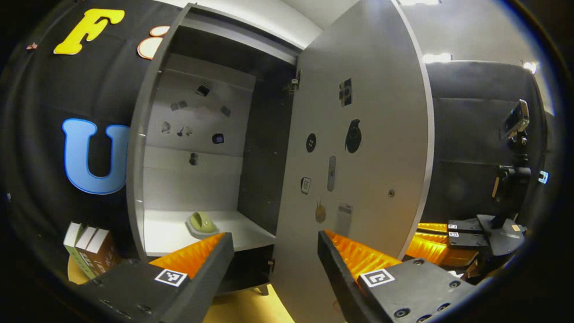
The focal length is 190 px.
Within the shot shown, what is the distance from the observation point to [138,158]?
0.955ft

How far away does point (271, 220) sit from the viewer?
506 millimetres

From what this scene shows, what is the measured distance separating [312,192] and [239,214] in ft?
1.180

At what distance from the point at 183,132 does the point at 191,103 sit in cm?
11.5

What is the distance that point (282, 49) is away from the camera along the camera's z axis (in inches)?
17.38

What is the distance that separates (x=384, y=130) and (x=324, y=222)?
0.703ft

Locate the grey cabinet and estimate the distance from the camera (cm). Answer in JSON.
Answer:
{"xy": [160, 108], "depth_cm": 47.5}

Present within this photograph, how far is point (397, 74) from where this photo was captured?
214 mm

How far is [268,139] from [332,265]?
481 millimetres

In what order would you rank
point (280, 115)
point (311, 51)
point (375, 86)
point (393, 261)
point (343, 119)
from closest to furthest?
point (393, 261)
point (375, 86)
point (343, 119)
point (311, 51)
point (280, 115)

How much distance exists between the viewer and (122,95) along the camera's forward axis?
44.2 cm

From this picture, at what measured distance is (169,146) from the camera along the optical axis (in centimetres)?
51.3

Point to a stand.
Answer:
[514,169]

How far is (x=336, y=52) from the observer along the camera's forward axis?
12.91 inches

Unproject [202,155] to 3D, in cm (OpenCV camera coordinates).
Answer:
(-28.4, -1.7, 58.5)

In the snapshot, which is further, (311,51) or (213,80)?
(213,80)

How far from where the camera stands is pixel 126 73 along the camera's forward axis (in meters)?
0.431

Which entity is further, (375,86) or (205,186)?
(205,186)

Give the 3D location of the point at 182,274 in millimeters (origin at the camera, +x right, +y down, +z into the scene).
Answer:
(-57, 76, 75)
